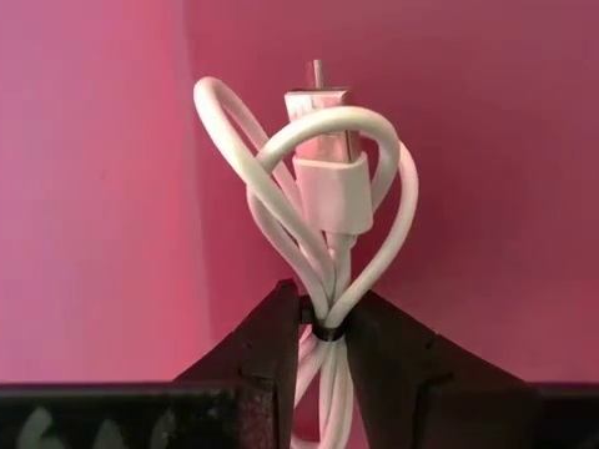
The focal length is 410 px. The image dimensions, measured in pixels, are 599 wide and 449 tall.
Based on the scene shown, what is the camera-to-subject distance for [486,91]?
9.3 cm

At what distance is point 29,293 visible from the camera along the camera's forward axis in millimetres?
130

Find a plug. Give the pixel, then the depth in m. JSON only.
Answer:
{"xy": [322, 137], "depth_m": 0.080}

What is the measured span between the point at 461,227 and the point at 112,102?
9.7cm

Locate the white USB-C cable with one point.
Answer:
[320,162]

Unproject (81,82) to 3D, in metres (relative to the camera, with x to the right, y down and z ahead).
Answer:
(-0.059, -0.038, 0.107)

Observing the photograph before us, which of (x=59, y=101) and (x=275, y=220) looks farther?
(x=59, y=101)

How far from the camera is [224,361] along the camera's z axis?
63 millimetres

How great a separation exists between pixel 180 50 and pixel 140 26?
0.01 m

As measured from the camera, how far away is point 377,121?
0.246 ft

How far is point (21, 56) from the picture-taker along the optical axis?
10.7 centimetres

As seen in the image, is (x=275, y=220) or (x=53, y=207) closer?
(x=275, y=220)

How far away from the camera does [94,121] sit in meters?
0.11

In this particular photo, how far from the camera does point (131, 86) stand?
0.345 feet

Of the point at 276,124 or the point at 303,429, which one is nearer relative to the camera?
the point at 276,124

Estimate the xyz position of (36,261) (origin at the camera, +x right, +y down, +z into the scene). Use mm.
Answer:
(-84, 12, 126)

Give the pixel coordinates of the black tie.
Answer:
(322,327)

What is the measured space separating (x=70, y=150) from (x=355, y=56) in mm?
82

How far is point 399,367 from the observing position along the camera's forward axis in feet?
0.22

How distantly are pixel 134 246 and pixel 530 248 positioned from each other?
0.11 meters
